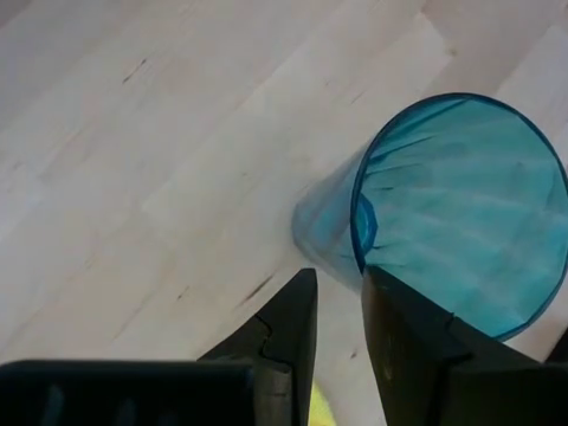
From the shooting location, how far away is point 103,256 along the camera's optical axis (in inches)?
10.16

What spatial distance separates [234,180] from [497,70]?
246mm

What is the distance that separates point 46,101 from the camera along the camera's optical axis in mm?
256

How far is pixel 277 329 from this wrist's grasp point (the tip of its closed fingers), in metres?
0.045

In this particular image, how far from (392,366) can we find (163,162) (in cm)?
23.5

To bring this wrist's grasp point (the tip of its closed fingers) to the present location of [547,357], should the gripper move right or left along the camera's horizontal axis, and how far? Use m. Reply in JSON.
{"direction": "right", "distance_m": 0.216}

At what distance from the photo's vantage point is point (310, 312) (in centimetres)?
7.6

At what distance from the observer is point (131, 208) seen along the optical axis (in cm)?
26.3

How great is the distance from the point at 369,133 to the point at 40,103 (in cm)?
23.2

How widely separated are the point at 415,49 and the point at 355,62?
0.181 feet

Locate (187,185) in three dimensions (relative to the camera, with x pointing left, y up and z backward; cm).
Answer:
(6.8, 1.9, -27.1)

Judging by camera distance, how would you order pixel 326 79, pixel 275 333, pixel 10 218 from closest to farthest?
pixel 275 333, pixel 10 218, pixel 326 79

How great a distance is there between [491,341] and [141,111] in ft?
0.857

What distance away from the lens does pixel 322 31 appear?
0.296m

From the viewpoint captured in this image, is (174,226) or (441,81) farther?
(441,81)

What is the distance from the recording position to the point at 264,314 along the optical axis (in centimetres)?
7.4

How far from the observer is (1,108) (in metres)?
0.251

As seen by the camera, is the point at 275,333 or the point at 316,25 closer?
the point at 275,333

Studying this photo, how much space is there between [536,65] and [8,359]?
0.467 metres

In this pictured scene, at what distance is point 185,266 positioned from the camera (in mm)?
268

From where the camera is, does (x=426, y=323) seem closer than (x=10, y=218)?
Yes

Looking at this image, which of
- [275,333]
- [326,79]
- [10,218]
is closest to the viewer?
[275,333]

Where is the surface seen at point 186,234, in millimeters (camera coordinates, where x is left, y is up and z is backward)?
(68, -15, -269)

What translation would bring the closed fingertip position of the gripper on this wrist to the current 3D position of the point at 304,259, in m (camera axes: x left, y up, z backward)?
(-0.002, -0.015, -0.176)

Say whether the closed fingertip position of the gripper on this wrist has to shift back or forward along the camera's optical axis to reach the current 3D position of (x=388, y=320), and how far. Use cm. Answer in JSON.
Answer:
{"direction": "back", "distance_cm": 3.9}

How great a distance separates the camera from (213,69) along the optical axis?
0.914 feet

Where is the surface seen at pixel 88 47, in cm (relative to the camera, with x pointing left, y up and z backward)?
(13.3, 11.2, -26.3)
